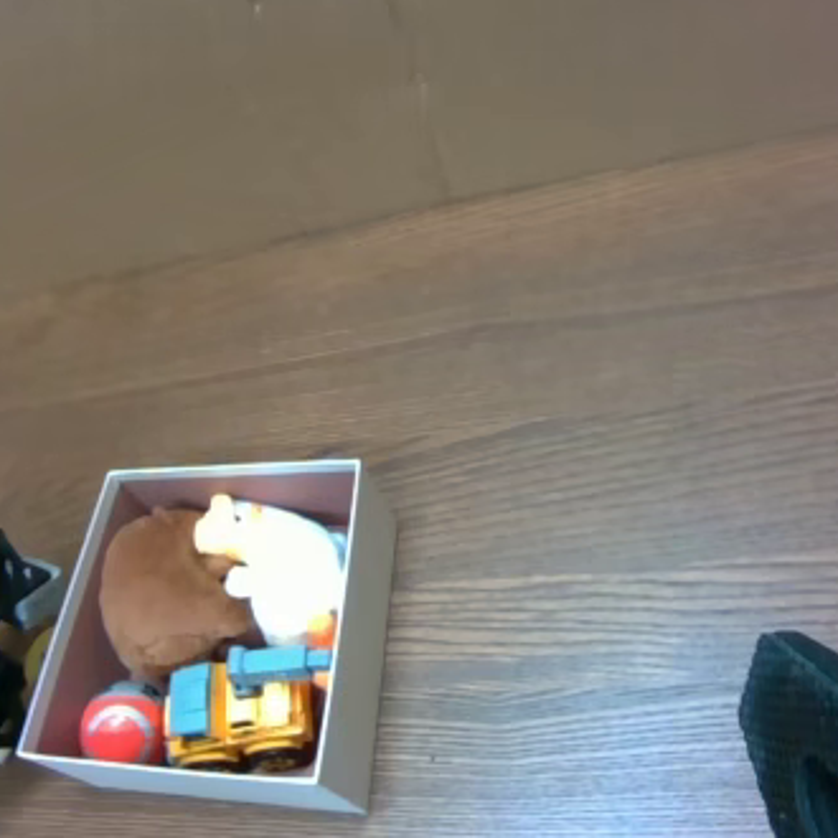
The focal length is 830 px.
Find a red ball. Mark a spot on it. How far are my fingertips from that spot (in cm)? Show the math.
Where the fingertips would meet: at (338, 680), depth ≈ 9.5 cm
Red ball: at (125, 727), depth ≈ 50.5 cm
Ahead = object depth - fingertip depth = 50.5 - 9.5 = 41.0 cm
Right of the fingertips ≈ -13.2 cm
Down from the fingertips ≈ 18.0 cm
Distance = √(ahead² + right² + down²) = √(41.0² + (-13.2)² + 18.0²) = 46.7 cm
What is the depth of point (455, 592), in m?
0.548
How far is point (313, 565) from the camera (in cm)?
52.1
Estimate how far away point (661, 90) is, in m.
0.664
